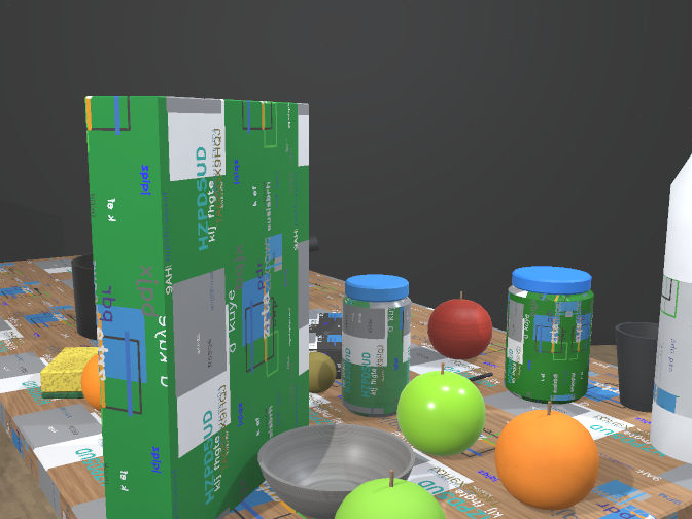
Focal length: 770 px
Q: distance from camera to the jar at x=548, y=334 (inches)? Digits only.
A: 30.5
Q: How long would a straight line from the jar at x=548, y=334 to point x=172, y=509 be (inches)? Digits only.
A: 16.9
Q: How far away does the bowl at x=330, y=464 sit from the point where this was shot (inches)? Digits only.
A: 24.4
